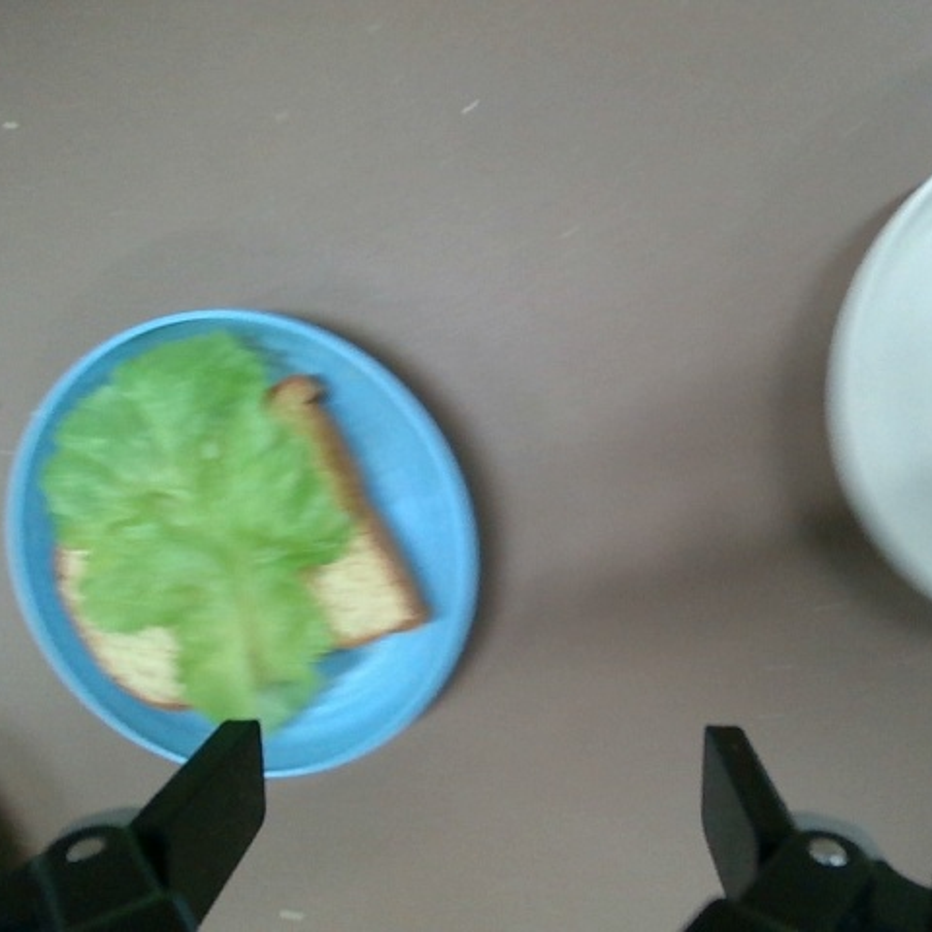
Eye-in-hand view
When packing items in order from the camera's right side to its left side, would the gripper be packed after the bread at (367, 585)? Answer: no
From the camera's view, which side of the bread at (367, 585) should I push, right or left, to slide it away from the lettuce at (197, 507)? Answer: left
